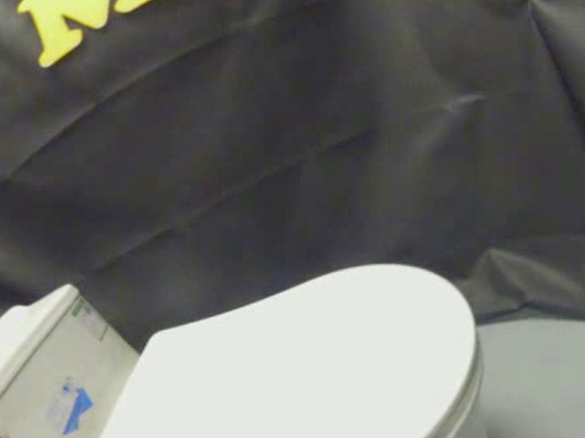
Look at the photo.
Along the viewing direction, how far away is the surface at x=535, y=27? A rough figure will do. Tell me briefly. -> The surface at x=535, y=27 sits 72 centimeters from the camera.
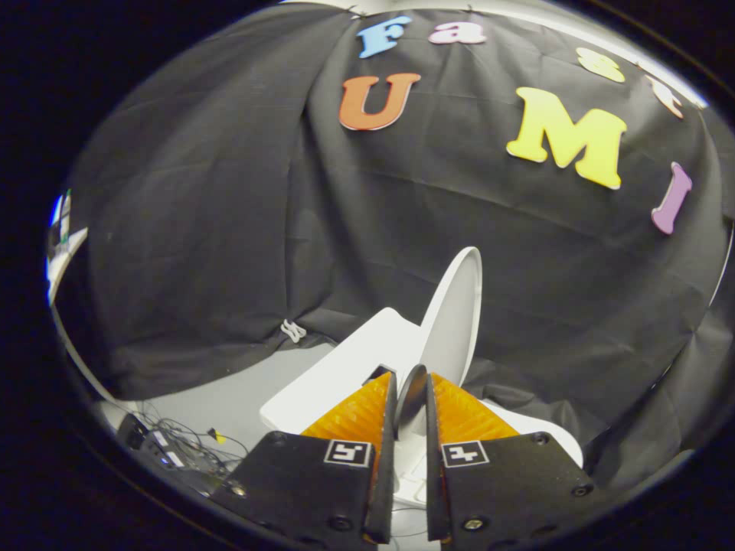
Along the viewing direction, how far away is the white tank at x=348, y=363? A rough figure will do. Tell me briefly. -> The white tank at x=348, y=363 sits 36 centimeters from the camera.
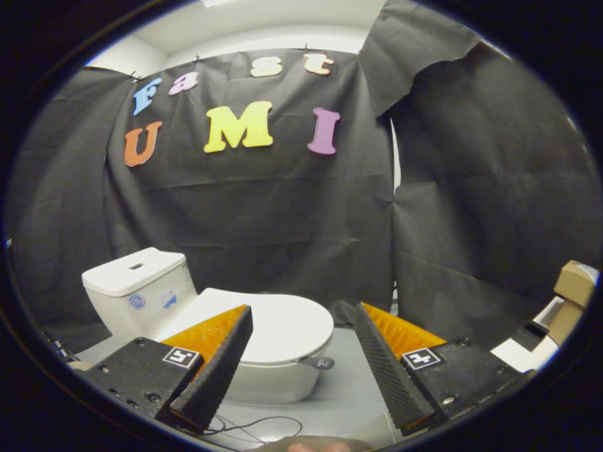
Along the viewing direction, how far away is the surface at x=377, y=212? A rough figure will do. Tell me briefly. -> The surface at x=377, y=212 sits 103 centimeters from the camera.
